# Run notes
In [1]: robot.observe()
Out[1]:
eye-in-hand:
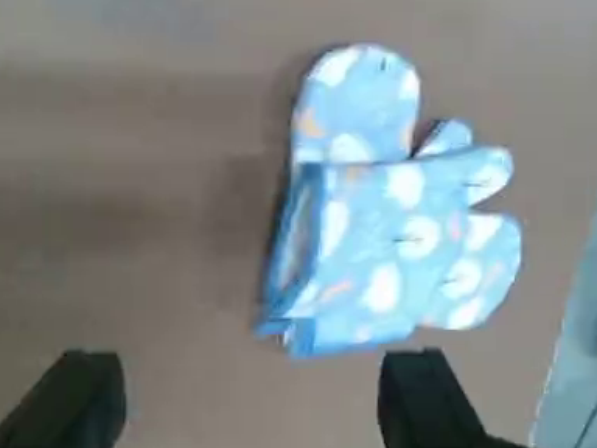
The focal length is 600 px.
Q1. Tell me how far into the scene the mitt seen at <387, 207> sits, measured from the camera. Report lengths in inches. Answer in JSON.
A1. {"result_in": 18.6}

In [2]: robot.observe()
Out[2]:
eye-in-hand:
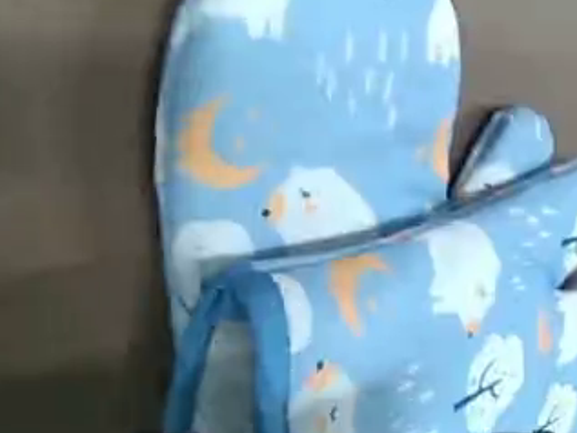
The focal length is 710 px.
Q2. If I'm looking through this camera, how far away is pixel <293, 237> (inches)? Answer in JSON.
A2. {"result_in": 8.1}

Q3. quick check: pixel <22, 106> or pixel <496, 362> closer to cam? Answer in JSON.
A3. {"result": "pixel <22, 106>"}

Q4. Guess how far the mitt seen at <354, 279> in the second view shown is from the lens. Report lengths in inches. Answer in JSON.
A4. {"result_in": 7.6}

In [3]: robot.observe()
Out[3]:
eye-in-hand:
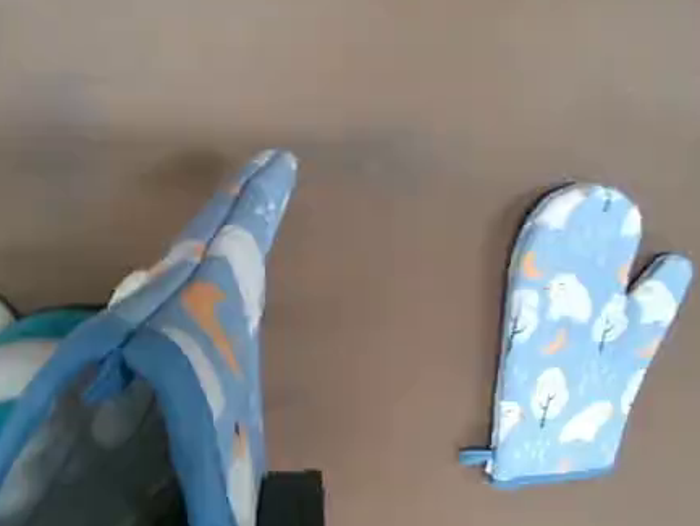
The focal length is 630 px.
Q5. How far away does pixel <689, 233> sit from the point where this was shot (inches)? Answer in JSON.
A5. {"result_in": 21.6}

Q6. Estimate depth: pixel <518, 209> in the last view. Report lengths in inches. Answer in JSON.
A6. {"result_in": 19.2}

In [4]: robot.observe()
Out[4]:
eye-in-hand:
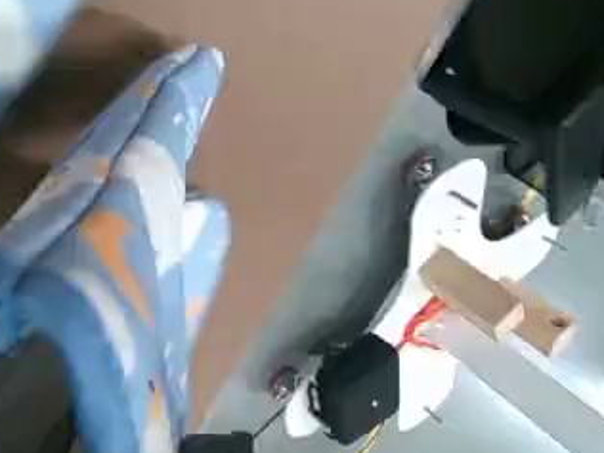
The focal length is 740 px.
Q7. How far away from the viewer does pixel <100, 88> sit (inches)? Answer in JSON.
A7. {"result_in": 10.9}

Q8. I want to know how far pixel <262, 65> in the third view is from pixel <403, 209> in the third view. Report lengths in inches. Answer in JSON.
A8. {"result_in": 5.5}

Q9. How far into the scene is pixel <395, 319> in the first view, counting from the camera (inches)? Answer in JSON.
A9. {"result_in": 21.6}

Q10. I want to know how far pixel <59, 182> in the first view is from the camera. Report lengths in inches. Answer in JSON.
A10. {"result_in": 16.0}

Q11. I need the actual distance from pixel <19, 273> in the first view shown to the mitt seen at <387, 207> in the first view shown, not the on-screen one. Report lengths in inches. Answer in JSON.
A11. {"result_in": 10.8}

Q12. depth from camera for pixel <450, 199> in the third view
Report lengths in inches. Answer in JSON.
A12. {"result_in": 18.4}

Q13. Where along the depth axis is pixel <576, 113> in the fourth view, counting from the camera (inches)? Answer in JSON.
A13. {"result_in": 32.8}

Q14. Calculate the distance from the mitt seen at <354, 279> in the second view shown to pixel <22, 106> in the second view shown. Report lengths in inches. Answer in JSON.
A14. {"result_in": 3.6}

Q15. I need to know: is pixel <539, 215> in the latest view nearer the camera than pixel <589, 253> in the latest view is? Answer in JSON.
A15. {"result": true}

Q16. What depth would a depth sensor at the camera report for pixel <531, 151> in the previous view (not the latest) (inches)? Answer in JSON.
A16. {"result_in": 18.8}

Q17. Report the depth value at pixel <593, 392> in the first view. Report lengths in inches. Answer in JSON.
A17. {"result_in": 82.7}

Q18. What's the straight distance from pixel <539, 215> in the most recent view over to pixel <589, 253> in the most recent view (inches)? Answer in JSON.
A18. {"result_in": 41.5}

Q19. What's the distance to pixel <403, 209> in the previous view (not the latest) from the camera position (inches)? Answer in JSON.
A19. {"result_in": 18.0}

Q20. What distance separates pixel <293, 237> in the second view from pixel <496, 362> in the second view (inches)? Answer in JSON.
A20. {"result_in": 3.6}

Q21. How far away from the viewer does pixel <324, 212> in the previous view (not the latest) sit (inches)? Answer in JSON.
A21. {"result_in": 17.2}

